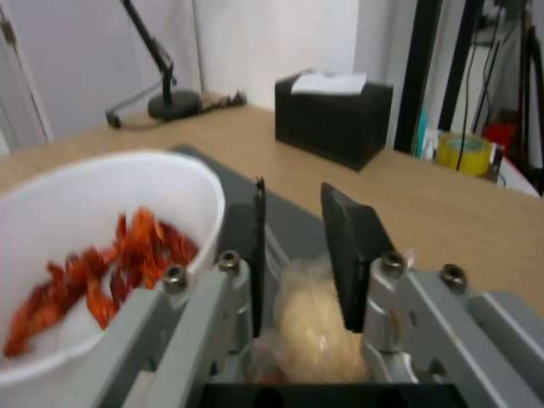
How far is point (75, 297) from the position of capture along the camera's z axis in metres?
0.283

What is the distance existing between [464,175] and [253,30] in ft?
1.808

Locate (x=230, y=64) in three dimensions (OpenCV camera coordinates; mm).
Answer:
(-128, -306, 827)

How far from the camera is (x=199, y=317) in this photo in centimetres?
6.5

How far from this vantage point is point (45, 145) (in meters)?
0.631

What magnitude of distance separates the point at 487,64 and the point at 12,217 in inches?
68.40

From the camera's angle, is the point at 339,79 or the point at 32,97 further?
the point at 32,97

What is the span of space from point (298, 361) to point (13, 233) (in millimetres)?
288

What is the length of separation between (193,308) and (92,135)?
74.7cm

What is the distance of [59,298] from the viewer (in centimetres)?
27.4

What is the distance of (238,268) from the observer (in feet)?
0.284

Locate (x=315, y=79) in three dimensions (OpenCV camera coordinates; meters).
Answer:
(0.082, -0.175, 0.531)

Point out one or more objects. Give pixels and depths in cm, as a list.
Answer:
- bag [317, 323]: 21.4 cm

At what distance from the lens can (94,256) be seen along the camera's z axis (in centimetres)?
30.4

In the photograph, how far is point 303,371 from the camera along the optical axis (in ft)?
0.688

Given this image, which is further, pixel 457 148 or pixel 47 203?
pixel 457 148

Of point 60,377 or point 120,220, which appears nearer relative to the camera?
point 60,377

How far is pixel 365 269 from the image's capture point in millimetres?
91
